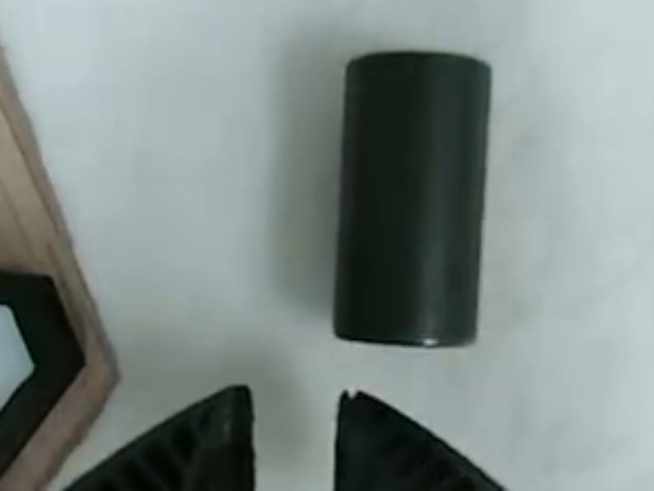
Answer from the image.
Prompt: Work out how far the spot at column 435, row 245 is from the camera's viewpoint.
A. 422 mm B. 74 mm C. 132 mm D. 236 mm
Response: C

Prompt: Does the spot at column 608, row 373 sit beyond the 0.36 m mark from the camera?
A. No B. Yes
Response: A

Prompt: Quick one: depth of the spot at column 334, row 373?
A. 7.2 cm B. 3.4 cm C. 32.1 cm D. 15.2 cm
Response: D

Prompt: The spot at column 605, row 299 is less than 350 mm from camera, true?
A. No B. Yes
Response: B

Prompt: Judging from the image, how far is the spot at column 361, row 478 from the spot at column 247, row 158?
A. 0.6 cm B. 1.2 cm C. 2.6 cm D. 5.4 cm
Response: D

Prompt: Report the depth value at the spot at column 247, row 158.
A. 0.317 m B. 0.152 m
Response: B

